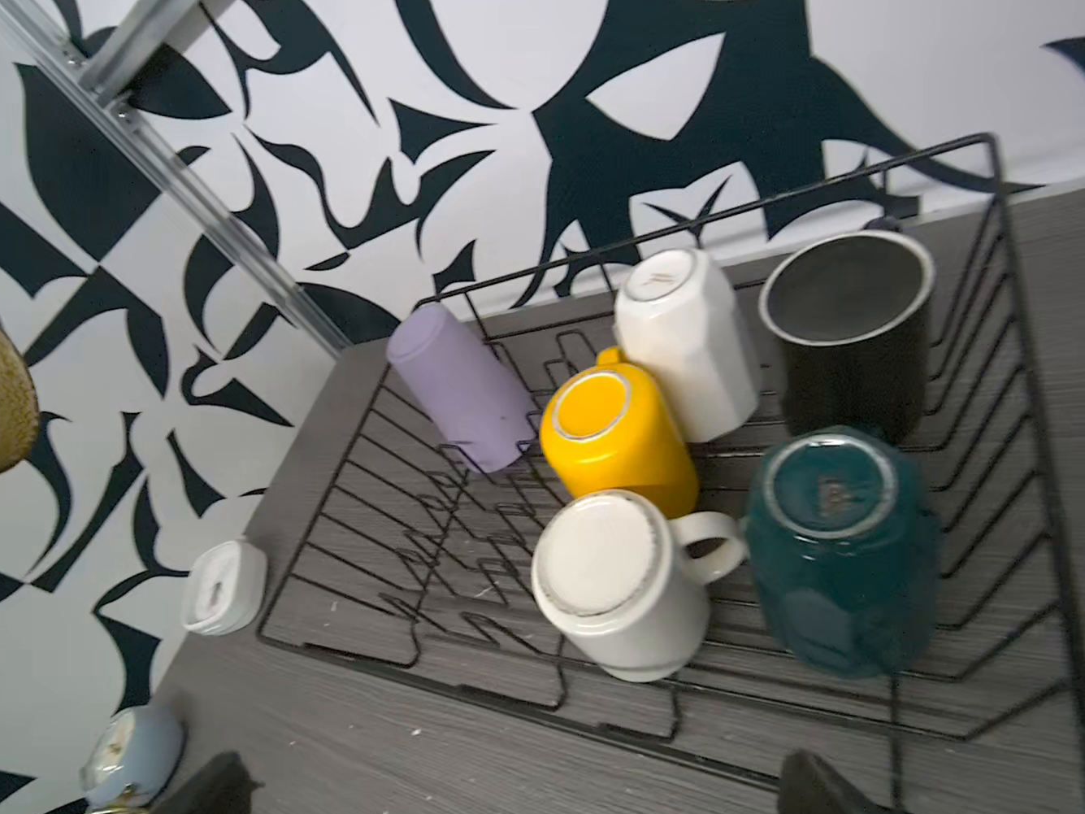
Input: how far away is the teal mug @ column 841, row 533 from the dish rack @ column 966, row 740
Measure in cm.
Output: I'd say 14.5 centimetres.
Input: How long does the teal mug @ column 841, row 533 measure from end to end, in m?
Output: Approximately 0.120 metres.
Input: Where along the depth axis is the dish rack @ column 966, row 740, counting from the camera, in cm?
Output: Its depth is about 26.3 centimetres.
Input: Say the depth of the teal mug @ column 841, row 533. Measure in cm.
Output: Roughly 21.0 centimetres.
